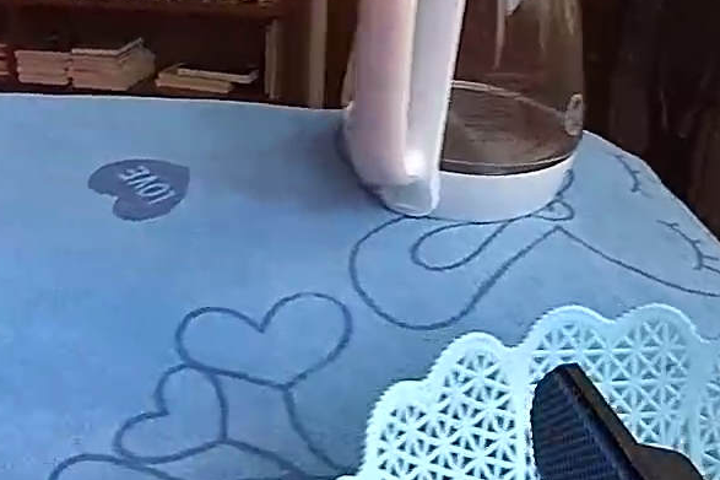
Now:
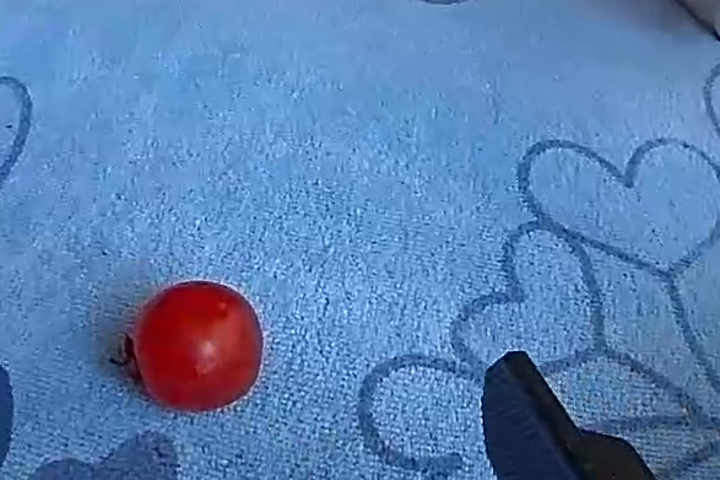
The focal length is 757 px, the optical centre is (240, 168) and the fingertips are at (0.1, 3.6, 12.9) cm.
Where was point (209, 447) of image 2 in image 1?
out of view
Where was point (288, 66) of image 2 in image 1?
[21, 278]
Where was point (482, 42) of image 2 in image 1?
[170, 244]
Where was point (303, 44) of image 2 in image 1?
[34, 261]
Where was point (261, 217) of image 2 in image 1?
out of view
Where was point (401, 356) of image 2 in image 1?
[78, 455]
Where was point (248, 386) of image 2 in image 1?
out of view
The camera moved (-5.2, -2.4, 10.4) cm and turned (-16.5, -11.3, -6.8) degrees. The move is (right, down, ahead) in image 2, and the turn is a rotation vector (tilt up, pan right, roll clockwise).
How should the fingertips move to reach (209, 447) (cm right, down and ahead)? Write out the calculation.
Same point in image 1: out of view, so can't triangulate
Depth ≈ 16.0 cm
Right of the camera ≈ -0.7 cm
Down from the camera ≈ 6.2 cm
Offset = (right, down, depth) − fingertips = (-0.7, 6.2, 16.0) − (0.1, 3.6, 12.9) = (-0.8, 2.6, 3.1) cm
Between the fingers? no
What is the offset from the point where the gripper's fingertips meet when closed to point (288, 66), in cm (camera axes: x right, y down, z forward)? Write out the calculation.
Same point in image 1: (21, 278)
Lens distortion: too large to triangulate
Depth ≈ 26.7 cm
Right of the camera = (x − centre x) × depth ÷ focal length = (288 − 240) × 26.7 ÷ 757 = 1.7 cm
Down from the camera = (y − centre y) × depth ÷ focal length = (66 − 168) × 26.7 ÷ 757 = -3.6 cm
Offset = (right, down, depth) − fingertips = (1.7, -3.6, 26.7) − (0.1, 3.6, 12.9) = (1.6, -7.2, 13.8) cm
Between the fingers? no
